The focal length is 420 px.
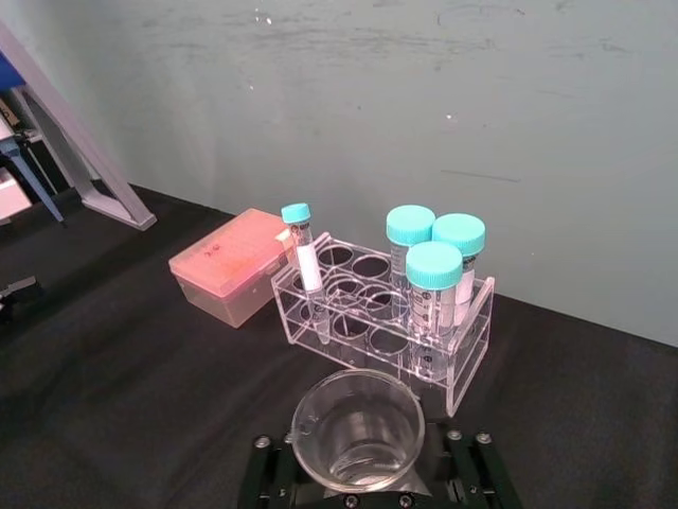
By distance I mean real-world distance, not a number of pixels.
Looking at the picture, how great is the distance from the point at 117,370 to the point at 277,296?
0.17m

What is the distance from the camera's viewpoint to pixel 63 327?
43.4 cm

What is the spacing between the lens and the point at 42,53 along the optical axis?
3.958 feet

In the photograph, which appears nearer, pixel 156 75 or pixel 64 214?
pixel 64 214

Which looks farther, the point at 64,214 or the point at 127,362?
the point at 64,214

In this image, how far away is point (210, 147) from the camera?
992 mm

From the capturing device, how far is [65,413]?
0.35 metres

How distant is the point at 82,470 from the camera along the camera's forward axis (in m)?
0.30

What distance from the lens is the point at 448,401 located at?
289 millimetres

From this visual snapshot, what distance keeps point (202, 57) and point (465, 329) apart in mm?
802

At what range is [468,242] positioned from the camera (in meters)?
0.26

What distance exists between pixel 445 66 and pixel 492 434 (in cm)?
47.8

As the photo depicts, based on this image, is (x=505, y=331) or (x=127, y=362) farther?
(x=127, y=362)

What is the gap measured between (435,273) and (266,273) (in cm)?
20.3

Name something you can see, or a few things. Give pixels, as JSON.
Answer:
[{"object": "beaker", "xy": [358, 426]}]

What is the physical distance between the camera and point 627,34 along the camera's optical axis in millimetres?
442

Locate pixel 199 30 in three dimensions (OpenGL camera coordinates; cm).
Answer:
(-26.6, 43.3, -79.5)

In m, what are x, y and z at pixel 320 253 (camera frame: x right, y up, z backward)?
(-0.016, 0.001, -0.367)
